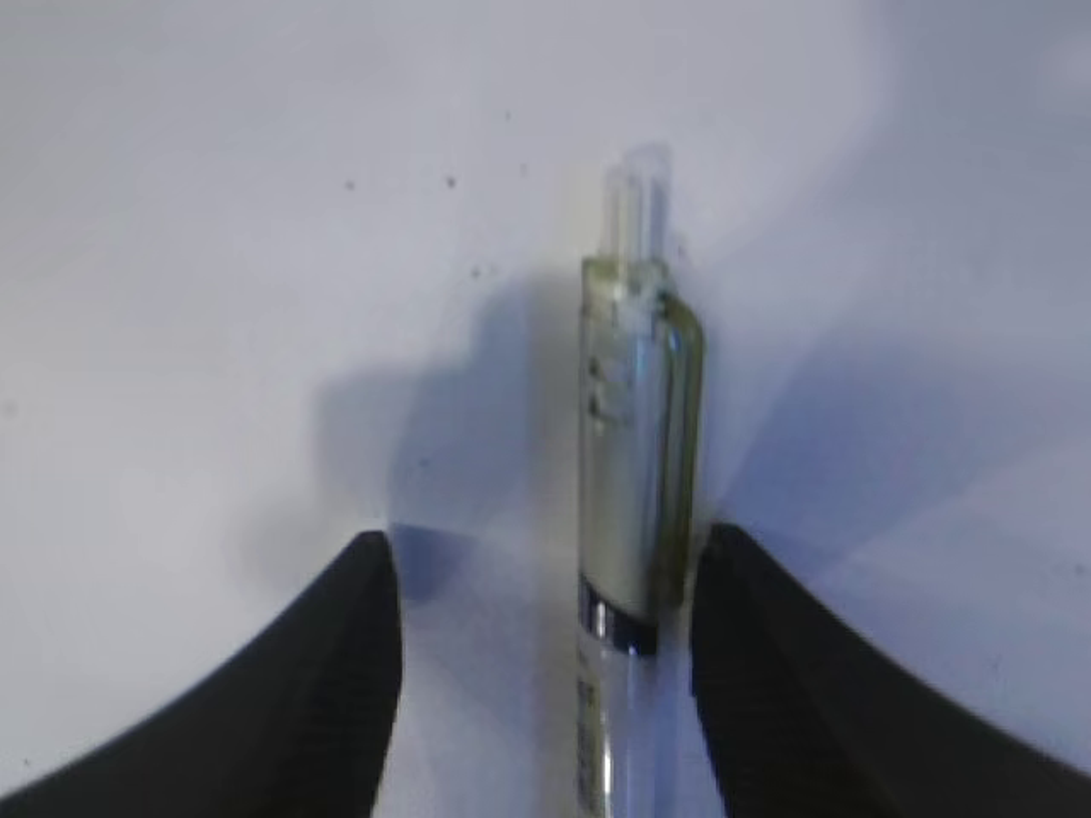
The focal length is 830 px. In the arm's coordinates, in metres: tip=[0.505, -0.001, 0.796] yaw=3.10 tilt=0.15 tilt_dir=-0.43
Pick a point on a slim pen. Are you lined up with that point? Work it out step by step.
Slim pen: at (634, 513)
Spot straight below the gripper: (542, 547)
Offset right in the image ≈ 0.013 m
Offset up in the image ≈ 0.011 m
Image right, in the arm's axes = (cos(yaw), sin(yaw)) = (cos(3.10), sin(3.10)) = (-0.999, 0.042)
Image up, in the arm's axes = (-sin(yaw), cos(yaw)) = (-0.042, -0.999)
Move = offset right · image right + offset up · image up = 0.013 · (-0.999, 0.042) + 0.011 · (-0.042, -0.999) = (-0.013, -0.010) m
Target = tip + move = (0.505, -0.001) + (-0.013, -0.010) = (0.492, -0.011) m
Length of the move = √((-0.013)² + (-0.010)²) = 0.016 m
Lined up (within 0.02 m)? 0.016 < 0.02, so yes
